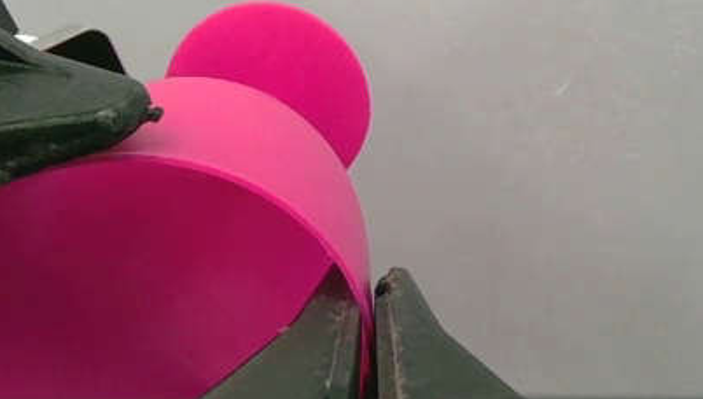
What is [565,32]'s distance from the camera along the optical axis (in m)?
0.581

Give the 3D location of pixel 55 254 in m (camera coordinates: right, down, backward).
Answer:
(-0.058, 0.011, -0.151)

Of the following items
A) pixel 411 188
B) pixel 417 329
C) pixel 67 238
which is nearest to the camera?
pixel 417 329

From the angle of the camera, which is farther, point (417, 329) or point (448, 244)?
point (448, 244)

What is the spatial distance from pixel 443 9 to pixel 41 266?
49.9cm

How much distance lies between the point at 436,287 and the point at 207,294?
1.824ft

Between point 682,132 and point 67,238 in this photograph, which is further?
point 682,132

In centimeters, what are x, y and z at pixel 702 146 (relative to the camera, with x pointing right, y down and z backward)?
(27.7, -4.2, -58.4)

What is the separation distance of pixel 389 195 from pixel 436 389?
601 mm

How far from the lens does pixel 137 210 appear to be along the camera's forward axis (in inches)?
6.21

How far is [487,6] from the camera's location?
590 mm

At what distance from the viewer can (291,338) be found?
0.103 meters

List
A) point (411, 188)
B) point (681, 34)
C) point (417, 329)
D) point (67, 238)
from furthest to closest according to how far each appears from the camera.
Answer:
point (411, 188)
point (681, 34)
point (67, 238)
point (417, 329)

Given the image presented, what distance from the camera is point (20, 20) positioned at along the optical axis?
72.4 cm

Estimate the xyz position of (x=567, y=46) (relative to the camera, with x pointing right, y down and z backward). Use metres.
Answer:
(0.169, -0.120, -0.584)

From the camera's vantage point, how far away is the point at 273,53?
263 millimetres

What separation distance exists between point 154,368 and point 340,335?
73mm

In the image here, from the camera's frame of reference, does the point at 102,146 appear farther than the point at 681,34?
No

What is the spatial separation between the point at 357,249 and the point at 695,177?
0.541 meters

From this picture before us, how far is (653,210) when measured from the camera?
617 mm

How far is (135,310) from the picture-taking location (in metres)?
0.163

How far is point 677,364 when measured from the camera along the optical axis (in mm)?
666

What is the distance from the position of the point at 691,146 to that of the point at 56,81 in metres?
0.560
